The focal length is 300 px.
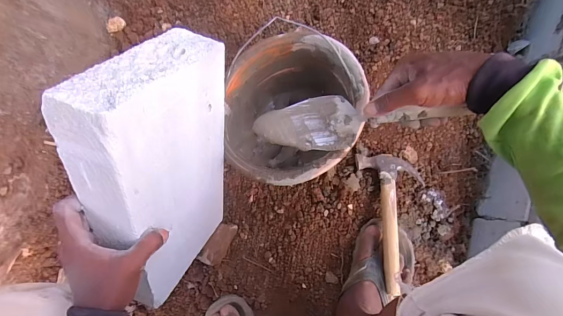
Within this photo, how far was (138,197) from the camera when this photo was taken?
0.319 m

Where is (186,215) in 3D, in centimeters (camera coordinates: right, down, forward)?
(-14.0, 8.4, 44.1)

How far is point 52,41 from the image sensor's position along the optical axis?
80.9 cm

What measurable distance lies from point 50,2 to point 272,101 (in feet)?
2.231

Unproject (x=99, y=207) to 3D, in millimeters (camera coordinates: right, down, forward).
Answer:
(-200, 55, 332)

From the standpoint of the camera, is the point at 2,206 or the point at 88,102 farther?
the point at 2,206

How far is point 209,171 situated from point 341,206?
274 millimetres

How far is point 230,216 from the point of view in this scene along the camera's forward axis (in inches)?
25.10

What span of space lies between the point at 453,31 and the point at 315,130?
0.471 m

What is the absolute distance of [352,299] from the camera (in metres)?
0.521

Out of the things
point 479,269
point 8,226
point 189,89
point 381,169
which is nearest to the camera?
point 479,269

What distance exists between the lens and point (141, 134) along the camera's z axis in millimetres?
294

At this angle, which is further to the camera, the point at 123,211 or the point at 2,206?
the point at 2,206

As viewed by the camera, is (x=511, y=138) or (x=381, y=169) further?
(x=381, y=169)

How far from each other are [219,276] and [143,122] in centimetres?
43.1

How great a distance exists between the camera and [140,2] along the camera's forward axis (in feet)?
2.706

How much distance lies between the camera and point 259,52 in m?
0.531

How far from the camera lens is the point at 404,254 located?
562 millimetres

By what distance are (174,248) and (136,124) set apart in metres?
0.226

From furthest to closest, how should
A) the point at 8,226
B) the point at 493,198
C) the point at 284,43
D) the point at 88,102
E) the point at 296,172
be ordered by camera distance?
the point at 8,226 → the point at 493,198 → the point at 284,43 → the point at 296,172 → the point at 88,102

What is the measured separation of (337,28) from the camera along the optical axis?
2.345ft

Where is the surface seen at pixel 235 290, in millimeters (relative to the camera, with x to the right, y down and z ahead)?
(-95, 272, 614)

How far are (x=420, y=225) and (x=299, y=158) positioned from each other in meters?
0.274
